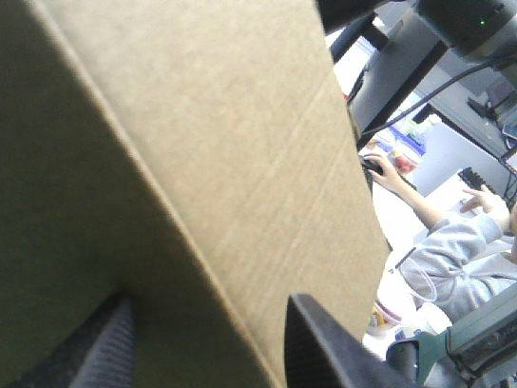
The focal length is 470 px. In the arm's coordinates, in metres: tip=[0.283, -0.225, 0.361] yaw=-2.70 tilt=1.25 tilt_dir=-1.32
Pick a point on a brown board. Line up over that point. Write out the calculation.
Brown board: pixel (193, 171)
Going straight down, the gripper lands at: (215, 328)
Error right in the picture ≈ -0.019 m
Error up in the picture ≈ 0.022 m
Picture right, in the arm's axes = (cos(yaw), sin(yaw)) = (cos(-2.70), sin(-2.70)) = (-0.904, -0.427)
Picture up, in the arm's axes = (-sin(yaw), cos(yaw)) = (0.427, -0.904)
Move = error right × picture right + error up × picture up = -0.019 × (-0.904, -0.427) + 0.022 × (0.427, -0.904) = (0.027, -0.012) m
New position = tip + move = (0.283, -0.225) + (0.027, -0.012) = (0.310, -0.237) m
Length of the move = √(0.027² + (-0.012)²) = 0.030 m
Lined up before moving (within 0.02 m)? 0.030 ≥ 0.02, so no
